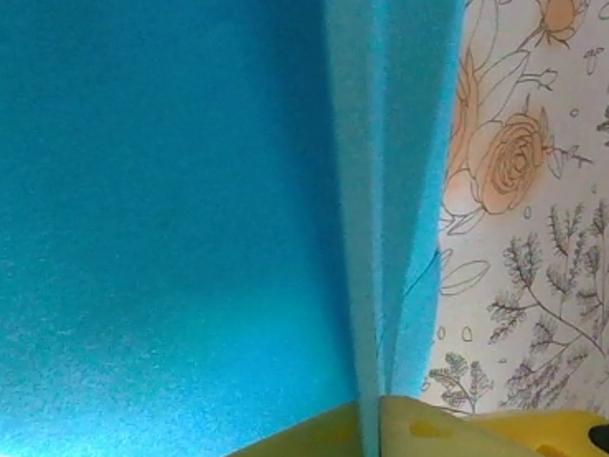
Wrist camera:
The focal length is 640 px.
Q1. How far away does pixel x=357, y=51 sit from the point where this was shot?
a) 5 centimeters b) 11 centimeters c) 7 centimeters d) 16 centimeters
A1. b)

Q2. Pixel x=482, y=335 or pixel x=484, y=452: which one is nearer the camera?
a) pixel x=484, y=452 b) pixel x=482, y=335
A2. a)

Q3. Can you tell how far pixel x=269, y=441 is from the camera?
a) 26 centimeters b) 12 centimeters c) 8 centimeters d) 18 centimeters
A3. c)

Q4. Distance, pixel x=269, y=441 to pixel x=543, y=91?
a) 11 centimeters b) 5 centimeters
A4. a)

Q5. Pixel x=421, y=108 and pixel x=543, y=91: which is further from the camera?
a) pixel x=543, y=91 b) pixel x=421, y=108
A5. a)

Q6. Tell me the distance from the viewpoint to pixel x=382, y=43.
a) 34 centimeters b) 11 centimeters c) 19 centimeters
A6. b)

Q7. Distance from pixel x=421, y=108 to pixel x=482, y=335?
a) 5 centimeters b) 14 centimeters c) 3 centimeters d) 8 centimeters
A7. d)

